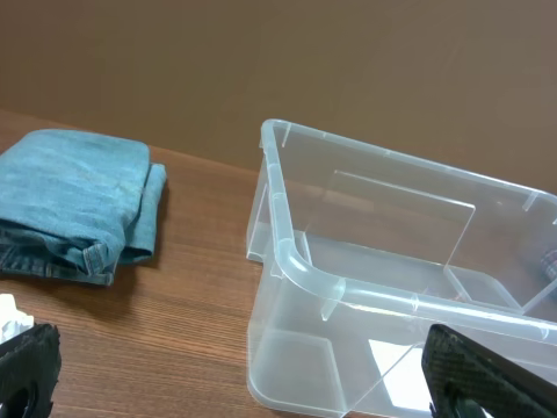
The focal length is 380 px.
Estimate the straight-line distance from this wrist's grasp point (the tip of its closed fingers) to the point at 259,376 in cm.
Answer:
19.1

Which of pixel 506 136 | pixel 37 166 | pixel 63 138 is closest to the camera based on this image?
pixel 37 166

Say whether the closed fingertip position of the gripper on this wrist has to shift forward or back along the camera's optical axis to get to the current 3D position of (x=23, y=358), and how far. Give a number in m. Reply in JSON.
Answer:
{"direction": "back", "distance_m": 0.019}

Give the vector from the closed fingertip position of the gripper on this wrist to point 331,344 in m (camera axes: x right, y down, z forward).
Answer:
(0.041, 0.049, 0.140)

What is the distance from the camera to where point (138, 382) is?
10.11 inches

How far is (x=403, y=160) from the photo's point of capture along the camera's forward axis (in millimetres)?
458

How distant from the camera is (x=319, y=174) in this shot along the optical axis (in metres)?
0.456

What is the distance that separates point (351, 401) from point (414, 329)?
8.6cm

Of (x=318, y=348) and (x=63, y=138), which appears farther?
(x=63, y=138)

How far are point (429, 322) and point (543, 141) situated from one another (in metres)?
0.567

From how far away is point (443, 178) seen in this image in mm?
474

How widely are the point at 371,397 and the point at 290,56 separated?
44.6 cm

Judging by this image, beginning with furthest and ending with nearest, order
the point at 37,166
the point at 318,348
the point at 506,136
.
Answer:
the point at 506,136
the point at 37,166
the point at 318,348

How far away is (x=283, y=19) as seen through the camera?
51.4cm

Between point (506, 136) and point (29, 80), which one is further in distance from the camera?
point (506, 136)

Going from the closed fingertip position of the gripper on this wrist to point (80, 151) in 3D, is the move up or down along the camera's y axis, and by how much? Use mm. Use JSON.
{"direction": "up", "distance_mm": 101}

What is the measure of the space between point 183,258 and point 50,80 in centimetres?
37.7

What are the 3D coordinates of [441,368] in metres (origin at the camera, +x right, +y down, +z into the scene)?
(0.038, 0.037, 0.091)

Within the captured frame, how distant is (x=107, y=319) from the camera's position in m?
0.292

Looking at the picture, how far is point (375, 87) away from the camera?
0.571 meters

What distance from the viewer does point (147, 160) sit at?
1.489 ft

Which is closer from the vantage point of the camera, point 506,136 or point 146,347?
point 146,347

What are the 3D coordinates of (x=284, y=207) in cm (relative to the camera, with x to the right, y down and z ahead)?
(0.4, -0.1, 25.9)

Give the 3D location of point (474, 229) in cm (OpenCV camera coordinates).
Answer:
(25.2, 2.7, 51.2)

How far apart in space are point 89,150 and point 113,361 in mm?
264

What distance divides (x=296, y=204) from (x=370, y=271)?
4.80 inches

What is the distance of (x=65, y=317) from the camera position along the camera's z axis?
281 mm
